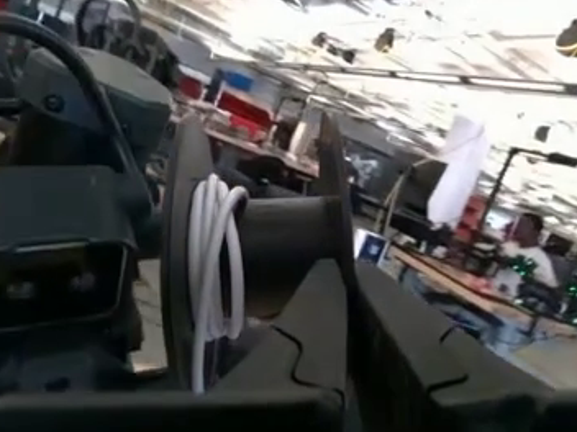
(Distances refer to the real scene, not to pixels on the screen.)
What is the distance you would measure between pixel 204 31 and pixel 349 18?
1.512m

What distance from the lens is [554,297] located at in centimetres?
324.5

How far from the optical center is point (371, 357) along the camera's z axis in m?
0.081

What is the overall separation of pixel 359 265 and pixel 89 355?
0.136 m

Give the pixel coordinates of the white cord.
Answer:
(212,287)

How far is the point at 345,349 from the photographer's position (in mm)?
69

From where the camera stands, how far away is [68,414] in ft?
0.111

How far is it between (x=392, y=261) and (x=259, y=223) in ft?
11.797

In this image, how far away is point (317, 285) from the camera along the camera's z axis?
88 millimetres

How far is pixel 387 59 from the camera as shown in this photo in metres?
5.460

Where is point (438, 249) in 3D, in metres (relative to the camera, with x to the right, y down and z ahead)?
(1.082, 0.239, 3.819)

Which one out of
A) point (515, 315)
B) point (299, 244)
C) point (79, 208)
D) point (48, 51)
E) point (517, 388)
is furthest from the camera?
point (515, 315)

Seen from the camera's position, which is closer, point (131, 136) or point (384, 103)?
point (131, 136)

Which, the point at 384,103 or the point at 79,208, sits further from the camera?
the point at 384,103

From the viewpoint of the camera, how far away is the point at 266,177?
4756 millimetres

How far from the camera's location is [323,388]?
0.190 ft

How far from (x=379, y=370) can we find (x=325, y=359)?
0.015m

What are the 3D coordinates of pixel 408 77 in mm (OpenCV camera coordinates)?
(1238, -1429, 5356)
